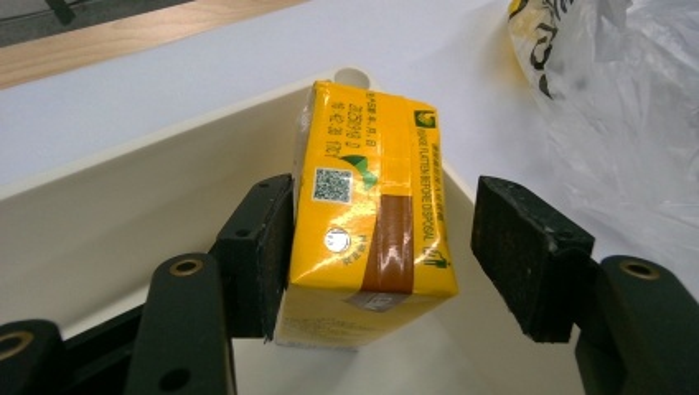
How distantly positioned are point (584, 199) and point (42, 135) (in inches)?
12.45

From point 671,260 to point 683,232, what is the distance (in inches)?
0.90

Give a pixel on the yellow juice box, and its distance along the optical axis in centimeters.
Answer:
(371, 204), 9.1 centimeters

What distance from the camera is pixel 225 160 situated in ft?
0.48

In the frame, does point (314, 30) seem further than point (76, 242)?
Yes

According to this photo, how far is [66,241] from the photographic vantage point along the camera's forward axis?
12.7 cm

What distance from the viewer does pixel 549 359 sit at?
0.13 metres

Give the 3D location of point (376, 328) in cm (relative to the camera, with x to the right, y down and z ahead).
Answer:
(0.9, 4.3, 11.8)

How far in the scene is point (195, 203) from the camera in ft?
0.51

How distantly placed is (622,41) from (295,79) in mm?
193

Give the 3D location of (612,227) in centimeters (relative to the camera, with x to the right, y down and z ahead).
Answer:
(17.4, 2.0, 23.5)

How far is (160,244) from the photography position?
16.2 cm

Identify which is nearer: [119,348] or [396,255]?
[119,348]

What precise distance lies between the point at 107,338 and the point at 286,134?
0.11m

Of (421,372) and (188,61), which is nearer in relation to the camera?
(421,372)

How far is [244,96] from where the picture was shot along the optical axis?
0.24 meters

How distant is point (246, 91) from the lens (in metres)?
0.24

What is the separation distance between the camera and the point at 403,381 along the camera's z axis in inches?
6.90
